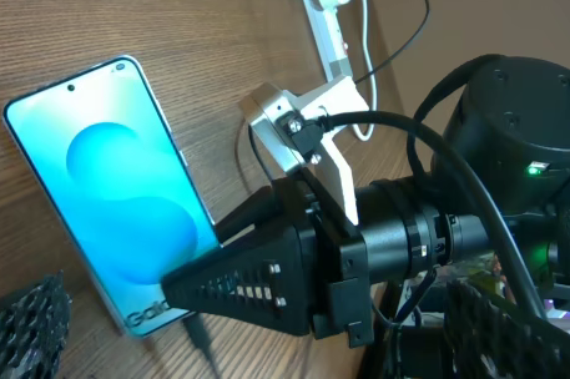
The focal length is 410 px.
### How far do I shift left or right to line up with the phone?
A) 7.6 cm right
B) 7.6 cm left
B

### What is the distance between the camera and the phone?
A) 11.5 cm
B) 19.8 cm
B

